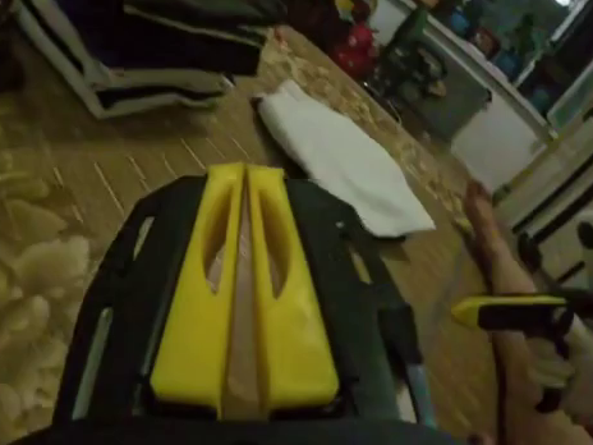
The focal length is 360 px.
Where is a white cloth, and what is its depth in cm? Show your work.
Pixel: (325, 142)
Edge pixels: (270, 95), (422, 230)
Size in pixels = √((422 - 270)² + (230 - 95)²) = 203 px
True size ≈ 43.7 cm
Distance from the camera = focal length × true size / size in pixels = 360 × 43.7 / 203 = 77.5 cm
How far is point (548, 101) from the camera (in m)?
2.811
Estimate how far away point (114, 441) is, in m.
0.048
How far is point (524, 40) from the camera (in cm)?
281.7
